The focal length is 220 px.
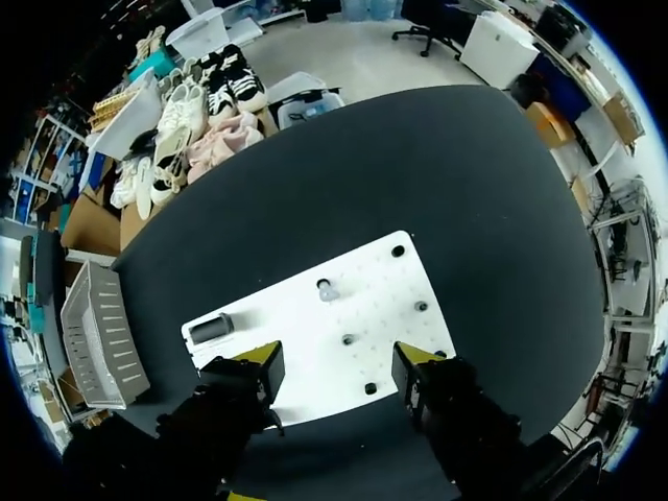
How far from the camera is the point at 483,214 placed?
8.83 inches

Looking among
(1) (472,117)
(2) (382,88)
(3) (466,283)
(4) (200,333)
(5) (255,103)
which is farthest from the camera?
(2) (382,88)

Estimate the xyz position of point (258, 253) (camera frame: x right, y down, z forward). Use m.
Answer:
(-0.090, -0.010, 0.235)

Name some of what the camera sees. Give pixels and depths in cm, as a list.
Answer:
- earbud [329,288]: 18.7 cm

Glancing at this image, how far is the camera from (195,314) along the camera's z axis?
0.760 feet

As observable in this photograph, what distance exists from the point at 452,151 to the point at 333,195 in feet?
0.56

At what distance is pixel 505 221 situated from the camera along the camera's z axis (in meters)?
0.22

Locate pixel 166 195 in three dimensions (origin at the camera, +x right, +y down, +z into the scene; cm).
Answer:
(-50.9, -19.7, 48.3)

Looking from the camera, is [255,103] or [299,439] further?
[255,103]

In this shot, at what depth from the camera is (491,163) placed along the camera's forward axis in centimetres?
23.1

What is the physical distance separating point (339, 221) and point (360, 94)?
1.33 m

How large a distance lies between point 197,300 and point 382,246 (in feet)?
0.76

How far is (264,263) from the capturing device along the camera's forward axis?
23.3 centimetres

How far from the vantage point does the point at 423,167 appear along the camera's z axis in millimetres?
235

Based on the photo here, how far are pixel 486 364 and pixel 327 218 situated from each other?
263mm

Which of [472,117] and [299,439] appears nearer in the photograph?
[299,439]

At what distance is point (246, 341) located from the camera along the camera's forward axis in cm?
21.6

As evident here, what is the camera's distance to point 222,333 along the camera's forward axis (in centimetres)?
20.1
